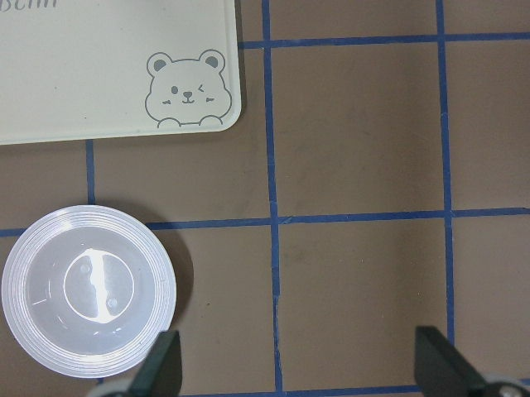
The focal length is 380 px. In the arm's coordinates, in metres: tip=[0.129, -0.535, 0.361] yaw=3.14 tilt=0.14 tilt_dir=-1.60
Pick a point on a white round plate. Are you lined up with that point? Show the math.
White round plate: at (89, 287)
Where the gripper would land: (276, 252)
Offset right in the picture ≈ -0.254 m
Offset up in the picture ≈ -0.042 m
Picture right, in the arm's axes = (cos(yaw), sin(yaw)) = (cos(3.14), sin(3.14)) = (-1.000, 0.002)
Picture up, in the arm's axes = (-sin(yaw), cos(yaw)) = (-0.002, -1.000)
Move = offset right * picture right + offset up * picture up = -0.254 * (-1.000, 0.002) + (-0.042) * (-0.002, -1.000) = (0.254, 0.041) m
New position = tip + move = (0.129, -0.535) + (0.254, 0.041) = (0.383, -0.494) m
Distance to move = sqrt(0.254^2 + 0.041^2) = 0.257 m
Lined up (within 0.02 m)? 0.257 >= 0.02, so no
